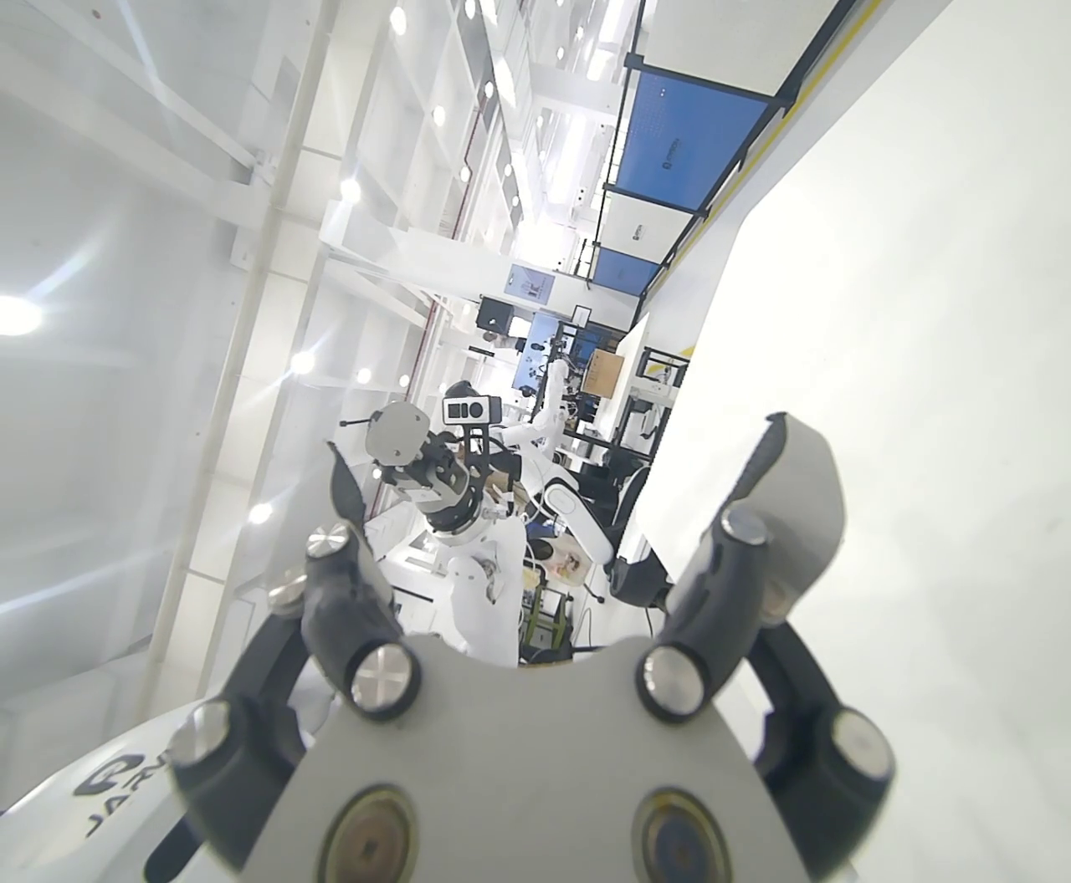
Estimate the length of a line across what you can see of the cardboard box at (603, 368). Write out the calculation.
Real size ≈ 23.3 cm
Edge pixels: (595, 395), (609, 352)
Size in the image = √((609 - 595)² + (395 - 352)²) = 45 px
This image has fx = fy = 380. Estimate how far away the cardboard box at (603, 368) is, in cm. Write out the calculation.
Distance = focal length × real size / size in the image = 380 × 23.3 / 45 = 196.8 cm
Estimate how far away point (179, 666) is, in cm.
295.0
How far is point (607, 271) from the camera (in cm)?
476.4
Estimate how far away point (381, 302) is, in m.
3.940
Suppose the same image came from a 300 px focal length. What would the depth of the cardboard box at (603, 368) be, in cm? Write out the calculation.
Distance = focal length × real size / size in the image = 300 × 23.3 / 45 = 155.3 cm
